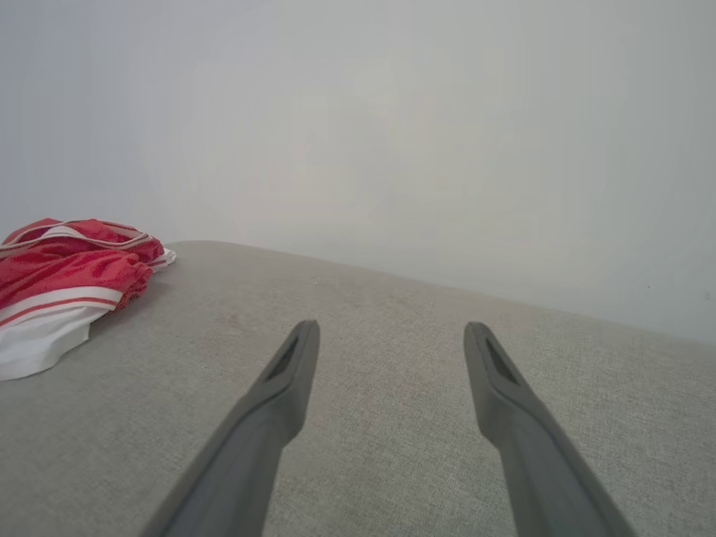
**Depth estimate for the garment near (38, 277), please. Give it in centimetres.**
around 33.3 centimeters

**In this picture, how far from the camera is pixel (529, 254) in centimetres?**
around 49.3 centimeters

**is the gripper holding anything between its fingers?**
no, there's nothing between the fingers.

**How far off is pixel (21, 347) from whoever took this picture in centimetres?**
around 30.3 centimeters

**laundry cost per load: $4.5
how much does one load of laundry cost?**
one load of laundry costs $4.5.

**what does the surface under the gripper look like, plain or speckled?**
it has a fine speckled, grainy grey texture.

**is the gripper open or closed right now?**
it's open

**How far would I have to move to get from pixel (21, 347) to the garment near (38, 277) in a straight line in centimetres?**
around 6.3 centimeters

